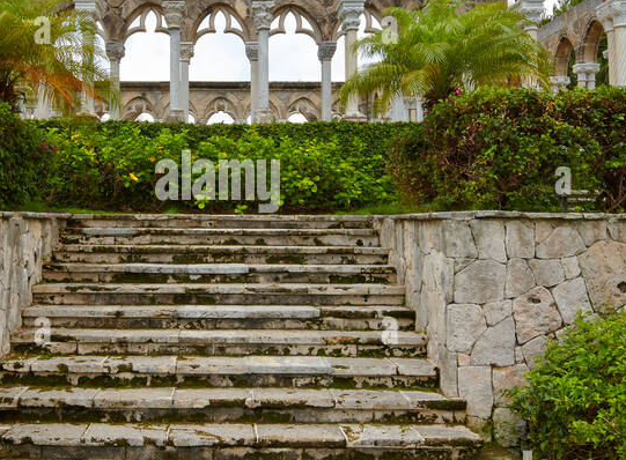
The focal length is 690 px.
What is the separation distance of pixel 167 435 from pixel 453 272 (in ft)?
7.51

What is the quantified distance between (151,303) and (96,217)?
1.95 m

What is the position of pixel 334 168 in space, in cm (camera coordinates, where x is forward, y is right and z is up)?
(944, 24, 84)

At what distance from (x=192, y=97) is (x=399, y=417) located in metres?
26.4

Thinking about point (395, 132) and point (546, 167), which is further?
point (395, 132)

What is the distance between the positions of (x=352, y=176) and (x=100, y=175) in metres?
3.42

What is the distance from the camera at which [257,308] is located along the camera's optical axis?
5.84 m

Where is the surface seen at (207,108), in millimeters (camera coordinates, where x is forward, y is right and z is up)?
(29765, -4743, 5367)

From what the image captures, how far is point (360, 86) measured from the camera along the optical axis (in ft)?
39.6

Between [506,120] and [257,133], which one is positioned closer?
[506,120]

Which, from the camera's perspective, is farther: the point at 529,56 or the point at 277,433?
the point at 529,56

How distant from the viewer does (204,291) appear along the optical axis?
6079 millimetres

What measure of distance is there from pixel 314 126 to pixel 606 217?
25.0ft

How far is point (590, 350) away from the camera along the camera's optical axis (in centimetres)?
451

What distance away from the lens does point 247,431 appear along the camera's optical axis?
4444mm

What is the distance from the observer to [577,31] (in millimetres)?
21896

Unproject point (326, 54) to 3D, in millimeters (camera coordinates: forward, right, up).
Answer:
(24176, 339, 6095)

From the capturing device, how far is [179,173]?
30.0 feet

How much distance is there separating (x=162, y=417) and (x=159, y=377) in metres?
0.44

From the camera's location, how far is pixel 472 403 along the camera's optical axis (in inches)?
195

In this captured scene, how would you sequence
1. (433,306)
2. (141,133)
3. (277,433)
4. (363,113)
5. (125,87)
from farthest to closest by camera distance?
1. (125,87)
2. (363,113)
3. (141,133)
4. (433,306)
5. (277,433)

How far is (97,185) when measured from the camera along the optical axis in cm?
880

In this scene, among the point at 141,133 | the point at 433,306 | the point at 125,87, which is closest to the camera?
the point at 433,306
